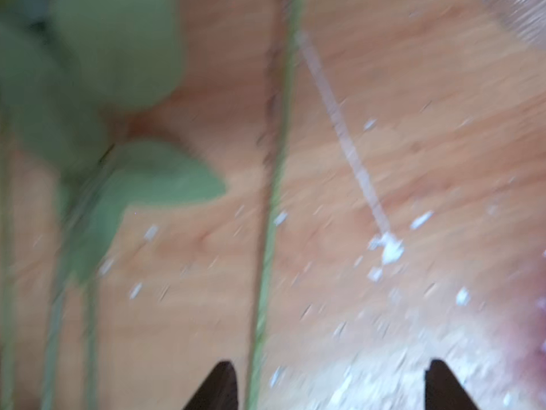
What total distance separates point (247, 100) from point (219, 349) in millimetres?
118

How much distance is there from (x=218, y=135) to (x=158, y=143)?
0.028 metres

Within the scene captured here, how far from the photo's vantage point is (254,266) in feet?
0.661

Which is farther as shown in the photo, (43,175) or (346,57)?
(43,175)

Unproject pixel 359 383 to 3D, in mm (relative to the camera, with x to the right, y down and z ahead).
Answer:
(46, 84, 203)

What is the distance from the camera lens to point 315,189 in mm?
193

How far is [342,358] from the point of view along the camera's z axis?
7.97 inches

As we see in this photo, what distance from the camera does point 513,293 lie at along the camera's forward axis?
0.619ft

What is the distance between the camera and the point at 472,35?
175mm

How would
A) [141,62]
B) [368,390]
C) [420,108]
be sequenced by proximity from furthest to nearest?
[368,390]
[420,108]
[141,62]

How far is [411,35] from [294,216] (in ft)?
0.339

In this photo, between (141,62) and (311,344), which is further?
(311,344)

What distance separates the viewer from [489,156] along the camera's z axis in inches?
7.15

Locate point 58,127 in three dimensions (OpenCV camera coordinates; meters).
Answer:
(-0.082, -0.029, 0.161)

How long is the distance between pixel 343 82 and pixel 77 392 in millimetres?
196

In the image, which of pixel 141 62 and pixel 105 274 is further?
pixel 105 274

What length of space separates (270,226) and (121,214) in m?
0.074

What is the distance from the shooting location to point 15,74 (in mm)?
150

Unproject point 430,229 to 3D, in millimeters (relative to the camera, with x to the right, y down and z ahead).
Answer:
(81, 11, 189)

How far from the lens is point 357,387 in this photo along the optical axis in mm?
203

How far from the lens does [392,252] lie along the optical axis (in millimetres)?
193

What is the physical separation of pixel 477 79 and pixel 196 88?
0.141 meters

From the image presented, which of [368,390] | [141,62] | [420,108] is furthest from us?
[368,390]
